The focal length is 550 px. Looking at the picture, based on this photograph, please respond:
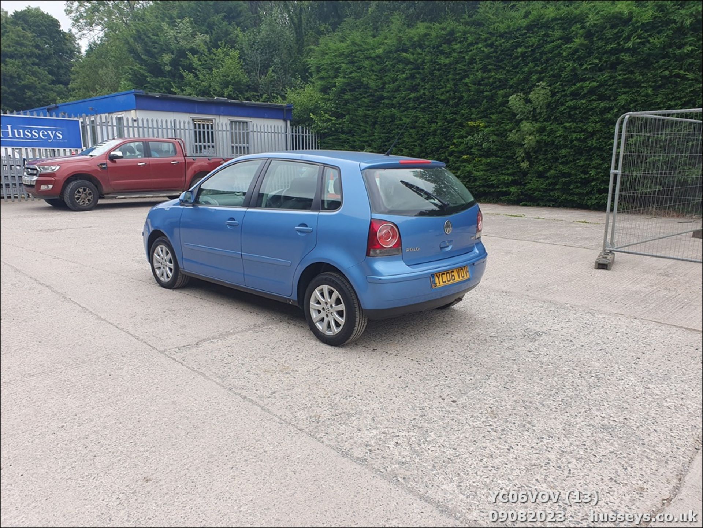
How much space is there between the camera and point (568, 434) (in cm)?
328

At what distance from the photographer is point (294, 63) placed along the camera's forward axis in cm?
3167

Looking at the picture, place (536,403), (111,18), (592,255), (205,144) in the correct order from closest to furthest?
1. (536,403)
2. (592,255)
3. (205,144)
4. (111,18)

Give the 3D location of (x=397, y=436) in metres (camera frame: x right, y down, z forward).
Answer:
(0.27, 1.01, 3.22)

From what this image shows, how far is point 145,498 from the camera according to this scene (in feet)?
8.45

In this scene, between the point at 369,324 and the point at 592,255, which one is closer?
the point at 369,324

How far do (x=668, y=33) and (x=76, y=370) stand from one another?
13094 mm

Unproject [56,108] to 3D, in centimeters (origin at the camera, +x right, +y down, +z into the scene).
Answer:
(-1102, -580, 2056)

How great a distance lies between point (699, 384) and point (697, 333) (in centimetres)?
127

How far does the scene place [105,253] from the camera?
835cm

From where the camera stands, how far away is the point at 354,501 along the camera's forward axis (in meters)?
2.61

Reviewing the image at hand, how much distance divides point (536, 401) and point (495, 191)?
12.6 metres

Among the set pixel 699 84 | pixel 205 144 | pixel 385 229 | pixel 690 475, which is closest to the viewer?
pixel 690 475

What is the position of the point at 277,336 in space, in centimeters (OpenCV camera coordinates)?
(-66, 65, 488)

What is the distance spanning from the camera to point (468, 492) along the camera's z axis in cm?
271

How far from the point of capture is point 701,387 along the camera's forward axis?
3.94 m

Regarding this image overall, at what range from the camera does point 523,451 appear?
308 cm

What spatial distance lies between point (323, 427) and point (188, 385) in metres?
1.08

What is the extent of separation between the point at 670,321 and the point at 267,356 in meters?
3.93

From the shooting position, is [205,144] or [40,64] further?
[205,144]

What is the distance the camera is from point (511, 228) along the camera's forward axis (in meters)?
11.2

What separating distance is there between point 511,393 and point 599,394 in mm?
616
